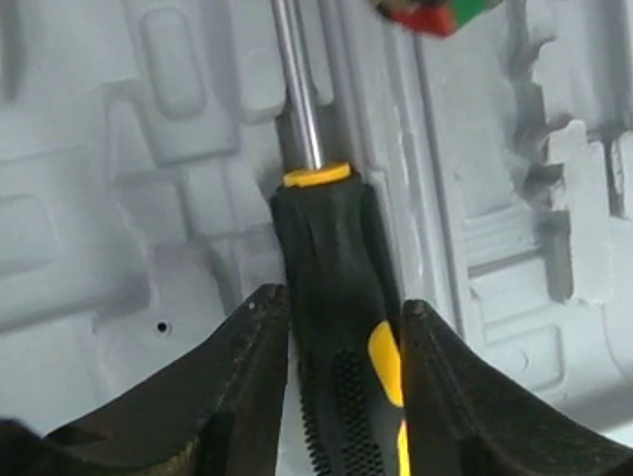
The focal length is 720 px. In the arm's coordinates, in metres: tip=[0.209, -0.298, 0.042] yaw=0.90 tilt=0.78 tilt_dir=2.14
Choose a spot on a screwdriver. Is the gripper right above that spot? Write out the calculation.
Screwdriver: pixel (344, 296)
Going straight down, the gripper lands at: (336, 304)
Gap right in the image ~ 0.002 m
Gap up in the image ~ 0.001 m
Image right, in the arm's axes = (cos(yaw), sin(yaw)) = (cos(0.90), sin(0.90)) = (0.622, 0.783)
Image up, in the arm's axes = (-sin(yaw), cos(yaw)) = (-0.783, 0.622)
Move = gap right * image right + gap up * image up = 0.002 * (0.622, 0.783) + 0.001 * (-0.783, 0.622) = (0.000, 0.002) m
New position = tip + move = (0.209, -0.298) + (0.000, 0.002) = (0.209, -0.296) m
Length of the move = sqrt(0.000**2 + 0.002**2) = 0.002 m
Lined up (within 0.02 m)? 0.002 < 0.02, so yes
